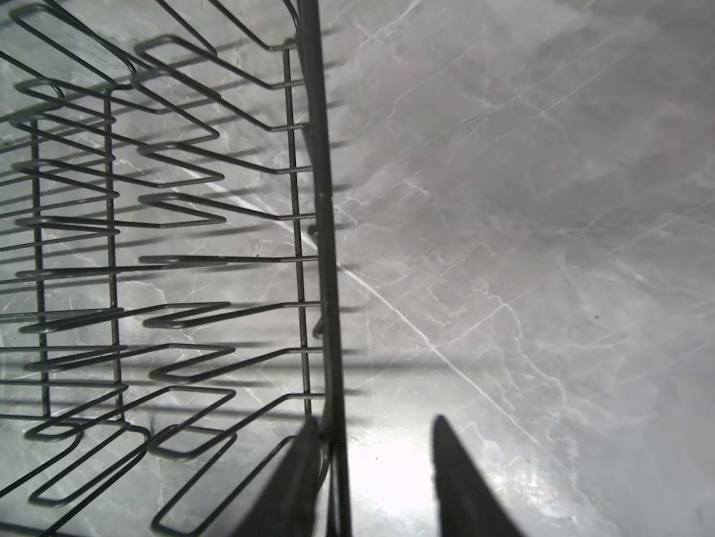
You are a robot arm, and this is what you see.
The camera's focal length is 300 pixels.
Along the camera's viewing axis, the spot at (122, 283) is 0.249 m out.
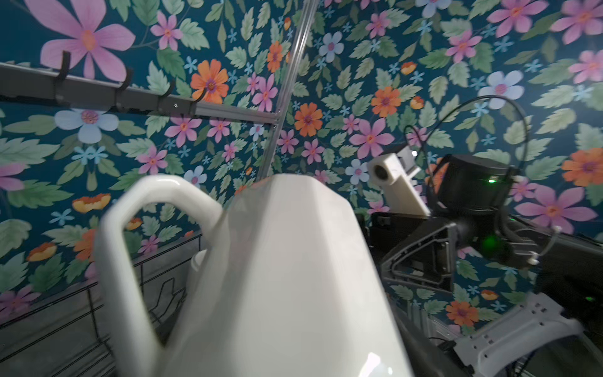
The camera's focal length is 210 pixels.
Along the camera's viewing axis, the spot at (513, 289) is 0.626 m out.
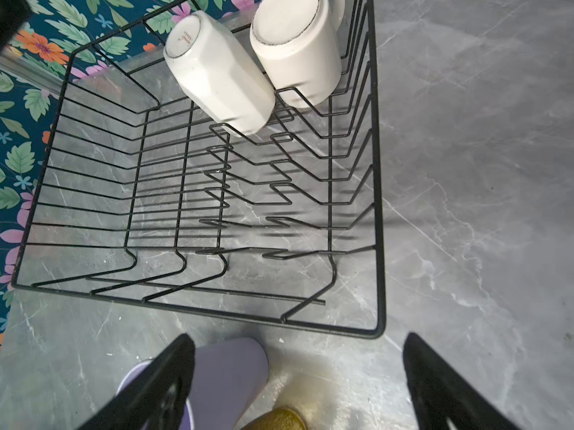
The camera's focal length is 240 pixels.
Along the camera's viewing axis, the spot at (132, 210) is 0.432 m out.
